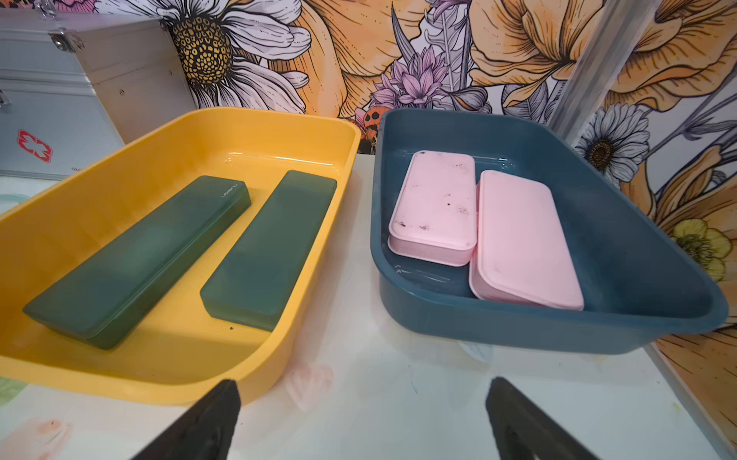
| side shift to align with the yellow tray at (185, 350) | Left: 0.139m |
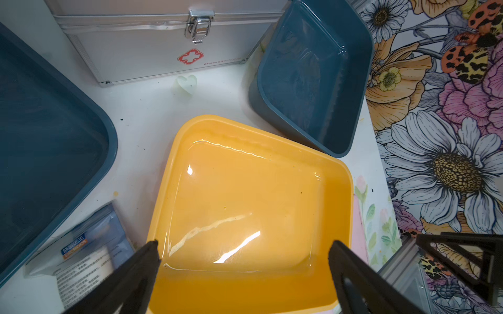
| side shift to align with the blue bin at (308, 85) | Right: 0.153m |
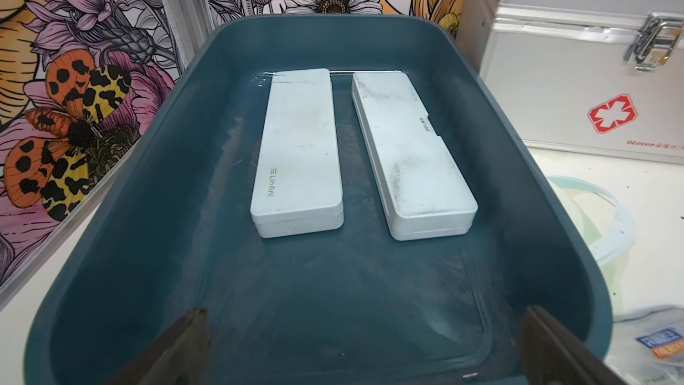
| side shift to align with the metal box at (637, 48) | Right: 0.209m |
